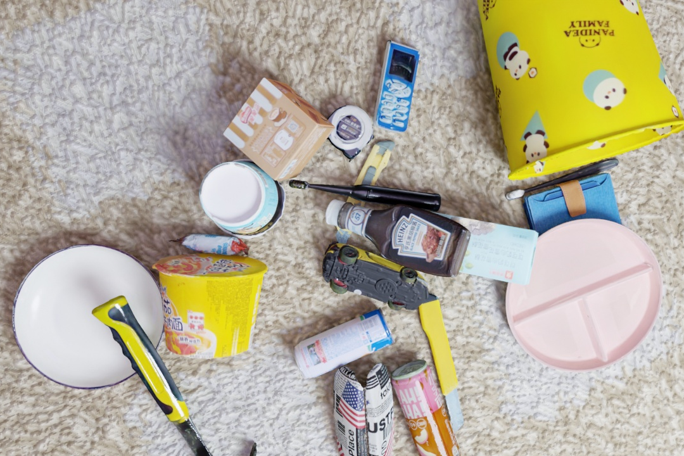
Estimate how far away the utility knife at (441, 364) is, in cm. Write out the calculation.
Edge pixels: (427, 301), (457, 430)
Real size parallel to the image plane ~ 19.1 cm
Size in pixels = sqrt((457 - 427)**2 + (430 - 301)**2) = 132 px
Focal length ~ 580 px
Depth = focal length * real size / size in pixels = 580 * 19.1 / 132 = 83.9 cm
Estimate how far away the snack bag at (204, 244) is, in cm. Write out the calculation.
Edge pixels: (169, 241), (248, 249)
Real size parallel to the image plane ~ 10.8 cm
Size in pixels = sqrt((248 - 169)**2 + (249 - 241)**2) = 79 px
Depth = focal length * real size / size in pixels = 580 * 10.8 / 79 = 79.3 cm
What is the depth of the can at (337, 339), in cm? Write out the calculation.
Edge pixels: (297, 363), (387, 325)
Real size parallel to the image plane ~ 13.5 cm
Size in pixels = sqrt((387 - 297)**2 + (363 - 325)**2) = 98 px
Depth = focal length * real size / size in pixels = 580 * 13.5 / 98 = 79.9 cm
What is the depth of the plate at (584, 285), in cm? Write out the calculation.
Edge pixels: (505, 297), (662, 296)
Real size parallel to the image plane ~ 22.7 cm
Size in pixels = sqrt((662 - 505)**2 + (297 - 296)**2) = 157 px
Depth = focal length * real size / size in pixels = 580 * 22.7 / 157 = 83.9 cm
